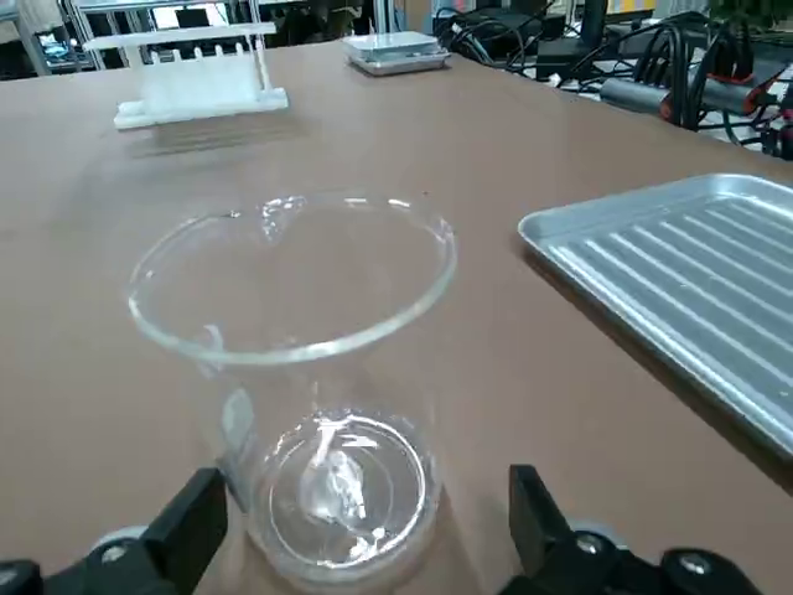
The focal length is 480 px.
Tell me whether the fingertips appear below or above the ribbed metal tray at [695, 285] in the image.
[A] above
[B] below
[B]
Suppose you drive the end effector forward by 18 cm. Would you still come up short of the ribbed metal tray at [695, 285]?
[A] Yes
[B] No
[B]
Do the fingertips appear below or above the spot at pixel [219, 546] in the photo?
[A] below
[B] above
[B]
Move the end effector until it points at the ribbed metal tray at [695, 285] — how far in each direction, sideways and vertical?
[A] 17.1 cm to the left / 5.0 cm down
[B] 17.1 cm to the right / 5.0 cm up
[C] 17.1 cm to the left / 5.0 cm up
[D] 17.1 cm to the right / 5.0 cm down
[B]
